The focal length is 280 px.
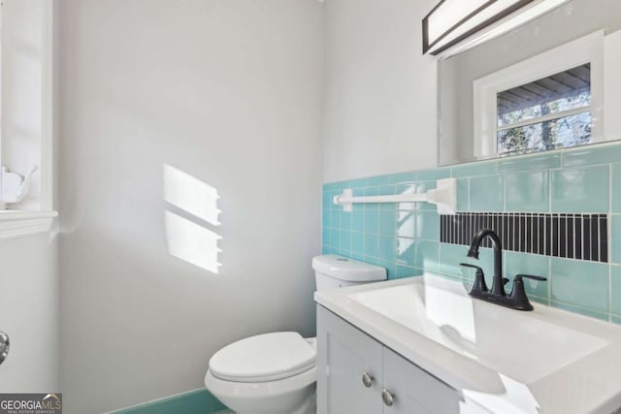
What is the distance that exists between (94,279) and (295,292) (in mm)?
1004

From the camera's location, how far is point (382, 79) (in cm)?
133

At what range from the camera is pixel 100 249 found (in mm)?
1296

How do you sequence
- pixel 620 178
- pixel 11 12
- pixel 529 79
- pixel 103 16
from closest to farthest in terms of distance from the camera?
pixel 620 178
pixel 529 79
pixel 11 12
pixel 103 16

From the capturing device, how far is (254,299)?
160 centimetres

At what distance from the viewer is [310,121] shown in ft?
5.82

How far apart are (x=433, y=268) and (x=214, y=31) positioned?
1.59m

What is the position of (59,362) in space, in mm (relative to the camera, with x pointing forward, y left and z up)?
(1230, 1091, -675)

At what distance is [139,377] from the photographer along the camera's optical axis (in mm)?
1359

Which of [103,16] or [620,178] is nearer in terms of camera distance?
[620,178]

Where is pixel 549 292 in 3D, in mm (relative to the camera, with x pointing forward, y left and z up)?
(744, -629, -225)

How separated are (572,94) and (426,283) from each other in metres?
0.67

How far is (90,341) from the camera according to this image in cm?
128

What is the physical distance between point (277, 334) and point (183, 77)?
1.40m

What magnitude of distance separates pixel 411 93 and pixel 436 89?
0.39ft

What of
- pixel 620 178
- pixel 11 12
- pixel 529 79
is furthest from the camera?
pixel 11 12

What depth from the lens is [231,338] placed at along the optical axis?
5.07 ft

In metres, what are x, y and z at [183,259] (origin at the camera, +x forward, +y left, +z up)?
(1.44, 0.65, -0.27)

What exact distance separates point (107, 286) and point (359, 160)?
1.36m

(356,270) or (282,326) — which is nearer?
(356,270)

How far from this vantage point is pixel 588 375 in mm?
440

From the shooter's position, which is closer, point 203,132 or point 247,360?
point 247,360

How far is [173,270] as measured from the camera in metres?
1.42
